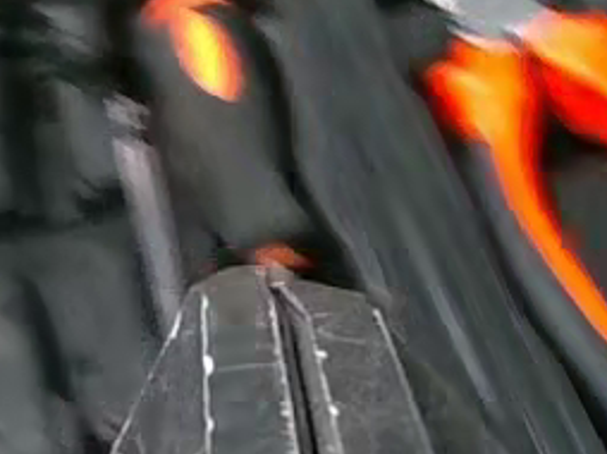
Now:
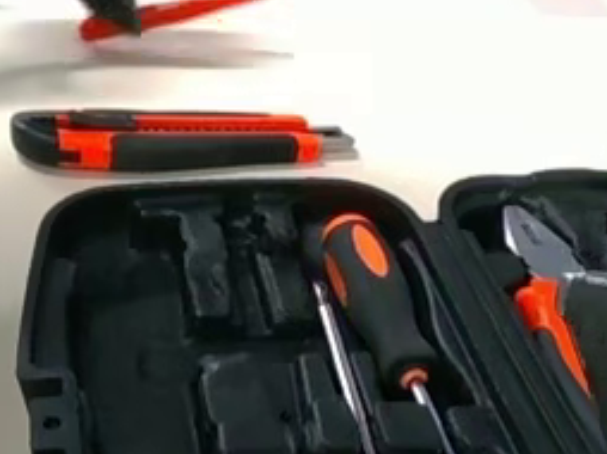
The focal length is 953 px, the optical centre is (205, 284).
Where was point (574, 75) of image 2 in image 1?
out of view
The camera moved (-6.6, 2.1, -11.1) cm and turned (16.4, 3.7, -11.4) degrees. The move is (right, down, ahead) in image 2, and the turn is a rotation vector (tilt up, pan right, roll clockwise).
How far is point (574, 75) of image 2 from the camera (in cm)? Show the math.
In image 1: out of view, so can't triangulate
Depth ~ 53.2 cm
